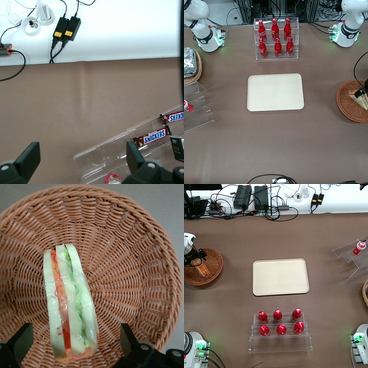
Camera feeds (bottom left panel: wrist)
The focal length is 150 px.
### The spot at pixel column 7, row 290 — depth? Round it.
24 cm

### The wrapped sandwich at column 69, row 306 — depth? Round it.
16 cm

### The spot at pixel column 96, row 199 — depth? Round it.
20 cm

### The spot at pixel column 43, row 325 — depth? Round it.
25 cm

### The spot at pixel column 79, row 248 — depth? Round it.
24 cm

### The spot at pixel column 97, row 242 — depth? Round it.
24 cm

